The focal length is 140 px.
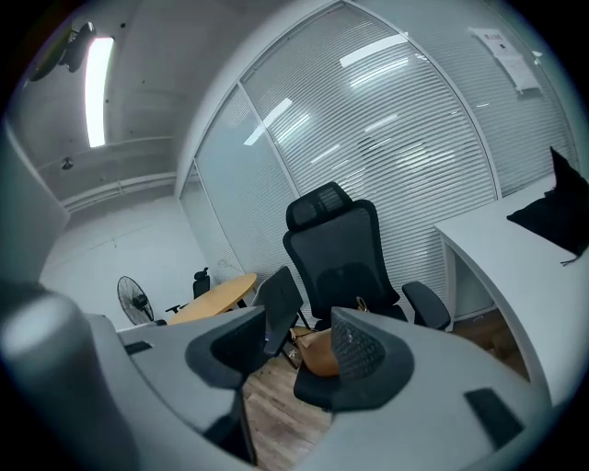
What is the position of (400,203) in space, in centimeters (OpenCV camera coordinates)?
(53.7, -16.3, 60.7)

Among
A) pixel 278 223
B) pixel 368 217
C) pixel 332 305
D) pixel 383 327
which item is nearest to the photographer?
pixel 383 327

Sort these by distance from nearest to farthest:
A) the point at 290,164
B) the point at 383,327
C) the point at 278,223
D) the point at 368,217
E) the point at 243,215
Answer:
the point at 383,327, the point at 368,217, the point at 290,164, the point at 278,223, the point at 243,215

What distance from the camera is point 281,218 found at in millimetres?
1030

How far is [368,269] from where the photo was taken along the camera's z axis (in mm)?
628

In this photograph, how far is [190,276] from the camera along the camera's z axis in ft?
6.532

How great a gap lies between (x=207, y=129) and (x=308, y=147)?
1.243m

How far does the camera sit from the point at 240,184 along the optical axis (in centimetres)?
113.6

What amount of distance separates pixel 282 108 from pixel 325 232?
86.6 centimetres

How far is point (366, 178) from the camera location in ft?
2.157

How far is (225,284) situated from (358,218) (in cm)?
152.0

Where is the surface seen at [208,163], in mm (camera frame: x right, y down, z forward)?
(-980, -805, 1296)

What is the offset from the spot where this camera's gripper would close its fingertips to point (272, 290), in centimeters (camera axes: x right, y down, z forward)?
(-13.4, 27.7, 68.7)

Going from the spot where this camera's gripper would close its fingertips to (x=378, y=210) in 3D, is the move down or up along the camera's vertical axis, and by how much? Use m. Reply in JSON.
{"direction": "up", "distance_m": 0.188}

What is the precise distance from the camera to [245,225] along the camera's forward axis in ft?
4.173

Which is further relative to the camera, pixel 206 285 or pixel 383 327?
pixel 206 285

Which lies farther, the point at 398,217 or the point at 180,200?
the point at 180,200

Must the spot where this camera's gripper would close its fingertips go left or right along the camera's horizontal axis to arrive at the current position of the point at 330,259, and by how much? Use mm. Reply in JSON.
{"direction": "right", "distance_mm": 189}

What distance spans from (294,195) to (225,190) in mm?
797

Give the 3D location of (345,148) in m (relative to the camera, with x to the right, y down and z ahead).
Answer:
(0.266, -0.470, 0.657)

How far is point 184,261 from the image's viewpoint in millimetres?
1976

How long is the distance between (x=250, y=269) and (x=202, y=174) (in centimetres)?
128.9

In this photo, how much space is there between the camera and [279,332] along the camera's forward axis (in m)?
0.544

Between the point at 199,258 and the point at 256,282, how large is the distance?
67.72 inches

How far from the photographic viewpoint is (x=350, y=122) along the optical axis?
59.2cm

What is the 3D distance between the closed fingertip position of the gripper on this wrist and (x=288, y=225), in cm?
64.8

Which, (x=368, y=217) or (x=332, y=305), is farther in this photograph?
(x=332, y=305)
